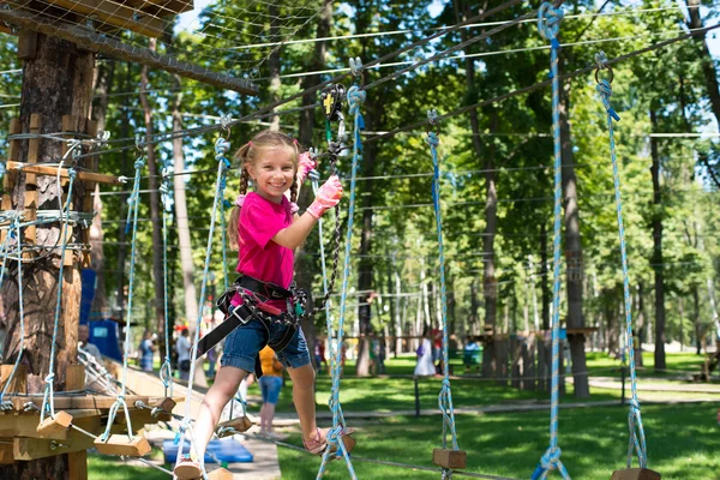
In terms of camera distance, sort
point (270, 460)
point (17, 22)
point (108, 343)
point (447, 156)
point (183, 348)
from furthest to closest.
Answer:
point (447, 156)
point (183, 348)
point (108, 343)
point (270, 460)
point (17, 22)

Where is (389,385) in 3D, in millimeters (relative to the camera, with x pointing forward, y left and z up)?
(21812, -717, -3557)

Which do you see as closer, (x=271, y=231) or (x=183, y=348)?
(x=271, y=231)

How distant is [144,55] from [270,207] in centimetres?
207

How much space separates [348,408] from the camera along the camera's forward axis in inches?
616

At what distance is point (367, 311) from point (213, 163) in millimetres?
6651

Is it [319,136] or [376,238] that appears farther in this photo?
[376,238]

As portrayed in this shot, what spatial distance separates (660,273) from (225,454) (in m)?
19.1

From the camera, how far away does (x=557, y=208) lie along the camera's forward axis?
2.42m

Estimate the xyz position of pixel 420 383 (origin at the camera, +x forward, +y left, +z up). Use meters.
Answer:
(22.70, -1.54, -3.64)

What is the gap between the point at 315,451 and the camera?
154 inches

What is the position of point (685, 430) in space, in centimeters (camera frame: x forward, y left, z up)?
(1103, -402, -235)

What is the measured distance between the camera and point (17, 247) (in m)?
5.14

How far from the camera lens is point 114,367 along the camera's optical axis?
44.0 feet

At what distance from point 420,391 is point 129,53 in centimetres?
1535

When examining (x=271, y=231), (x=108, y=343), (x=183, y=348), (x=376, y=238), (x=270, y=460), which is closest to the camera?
(x=271, y=231)

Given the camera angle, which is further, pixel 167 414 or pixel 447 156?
pixel 447 156

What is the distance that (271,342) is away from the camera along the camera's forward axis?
3.63m

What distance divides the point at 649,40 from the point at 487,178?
4.86 m

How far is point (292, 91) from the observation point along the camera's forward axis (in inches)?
626

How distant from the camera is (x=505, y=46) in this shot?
18.8m

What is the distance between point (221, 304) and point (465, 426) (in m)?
9.40

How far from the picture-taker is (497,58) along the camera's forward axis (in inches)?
745
